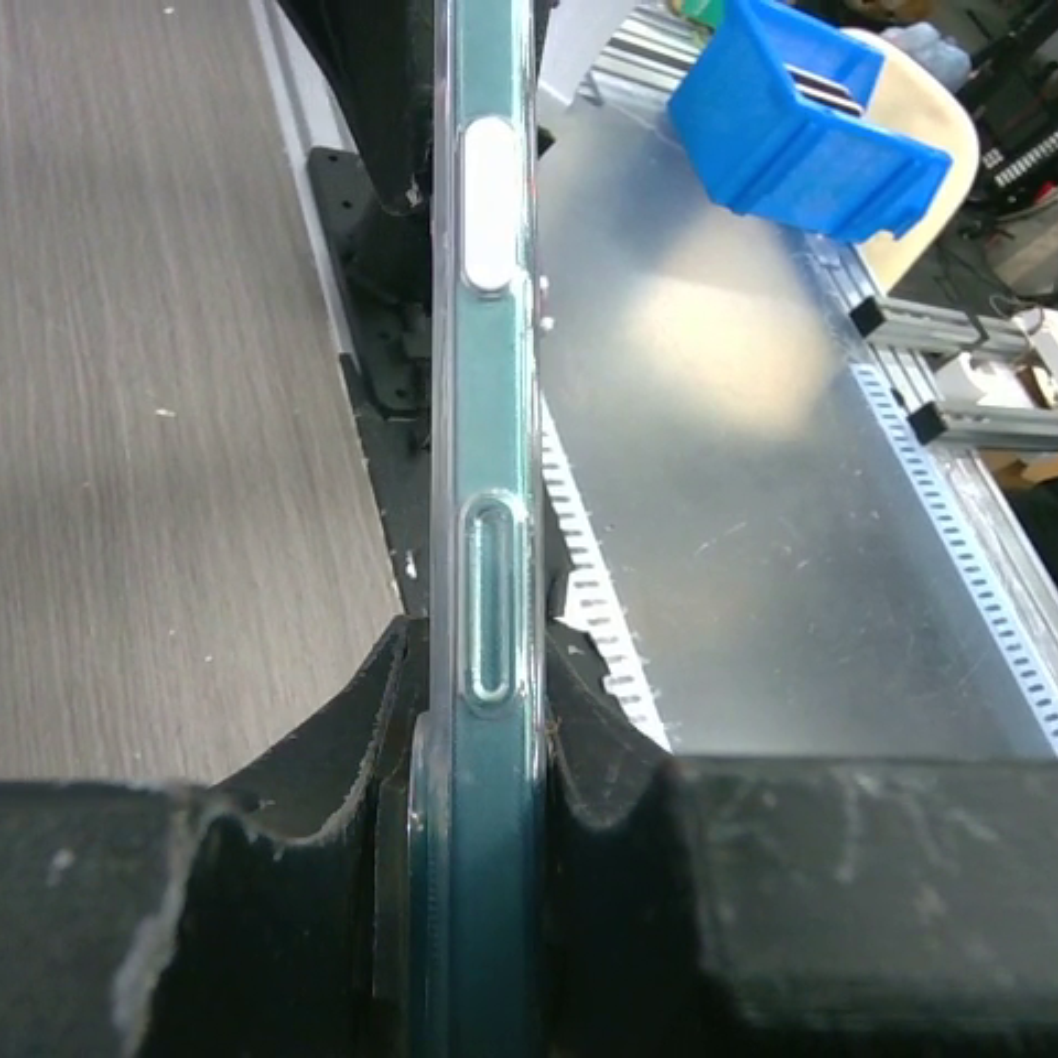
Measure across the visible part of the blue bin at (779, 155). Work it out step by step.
Real span ≈ 24.9 cm
Edges: (689, 73), (934, 195)
Span in the image = √((934 - 689)² + (195 - 73)²) = 274 px
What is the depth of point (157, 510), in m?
0.379
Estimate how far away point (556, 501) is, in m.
0.491
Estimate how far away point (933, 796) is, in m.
0.034
